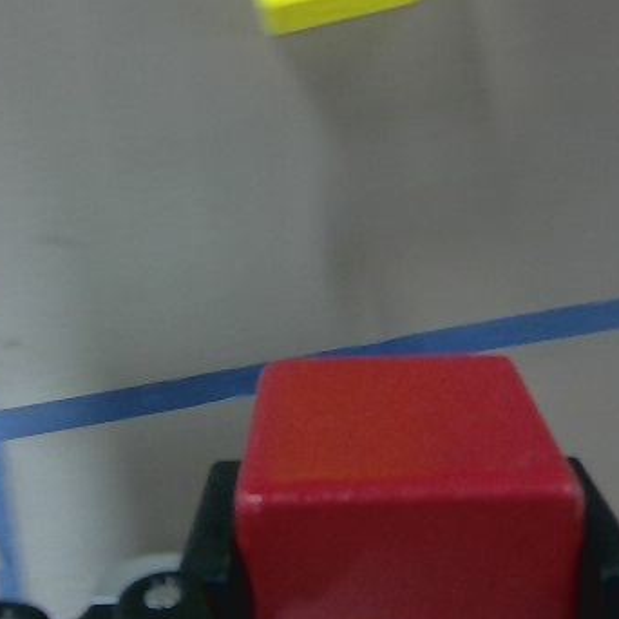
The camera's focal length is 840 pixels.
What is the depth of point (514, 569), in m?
0.124
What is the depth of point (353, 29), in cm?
26.7
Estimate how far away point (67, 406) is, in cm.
27.0
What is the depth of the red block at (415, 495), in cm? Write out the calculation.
True size ~ 5.0 cm
Endpoints: (238, 495), (580, 495)
Apparent size = 580 - 238 = 342 px
Depth = focal length * true size / apparent size = 840 * 5.0 / 342 = 12.3 cm
